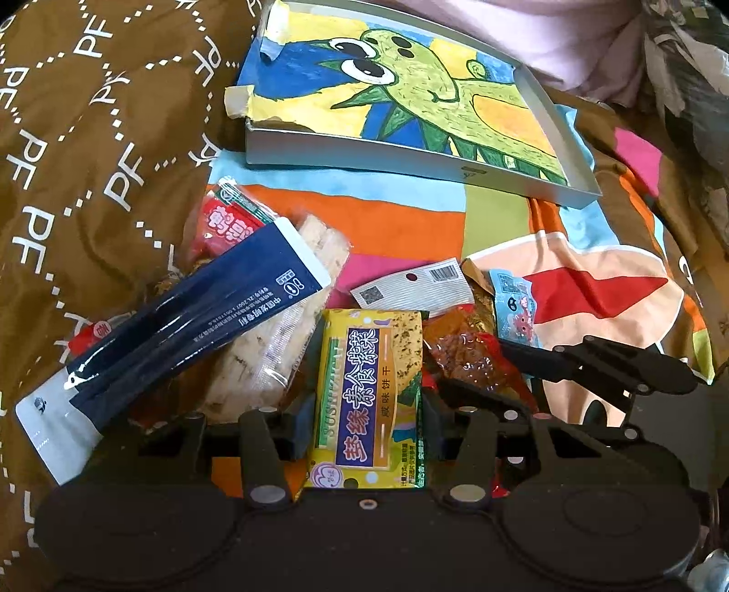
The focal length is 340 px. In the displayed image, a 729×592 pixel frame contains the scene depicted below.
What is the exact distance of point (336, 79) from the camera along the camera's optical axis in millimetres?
253

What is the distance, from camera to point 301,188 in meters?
0.219

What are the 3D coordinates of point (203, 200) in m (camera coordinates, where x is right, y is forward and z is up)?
(-0.103, 0.188, 0.072)

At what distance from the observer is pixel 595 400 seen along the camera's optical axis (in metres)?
0.233

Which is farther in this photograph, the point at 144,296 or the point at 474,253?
the point at 474,253

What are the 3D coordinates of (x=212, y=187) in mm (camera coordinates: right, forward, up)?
(-100, 192, 81)

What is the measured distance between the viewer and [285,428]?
99mm

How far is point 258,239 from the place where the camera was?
165 mm

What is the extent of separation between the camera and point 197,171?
19.4 cm

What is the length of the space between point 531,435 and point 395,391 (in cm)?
6.9

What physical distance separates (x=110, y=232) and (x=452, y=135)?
0.932 ft

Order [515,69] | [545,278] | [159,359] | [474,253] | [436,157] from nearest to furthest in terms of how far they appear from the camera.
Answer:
[159,359] → [436,157] → [474,253] → [545,278] → [515,69]

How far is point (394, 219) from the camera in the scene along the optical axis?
0.784 ft

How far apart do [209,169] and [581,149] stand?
383 mm

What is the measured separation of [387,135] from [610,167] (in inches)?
12.30

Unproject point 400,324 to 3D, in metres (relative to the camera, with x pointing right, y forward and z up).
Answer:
(0.015, 0.161, -0.005)

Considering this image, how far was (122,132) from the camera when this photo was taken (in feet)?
0.428

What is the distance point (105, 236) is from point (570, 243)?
39.2cm

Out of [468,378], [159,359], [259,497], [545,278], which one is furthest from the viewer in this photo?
[545,278]

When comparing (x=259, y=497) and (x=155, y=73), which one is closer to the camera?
(x=259, y=497)

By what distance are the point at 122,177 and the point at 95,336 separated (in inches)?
3.37

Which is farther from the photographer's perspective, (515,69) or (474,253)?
(515,69)

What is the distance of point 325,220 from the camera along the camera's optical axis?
0.218m
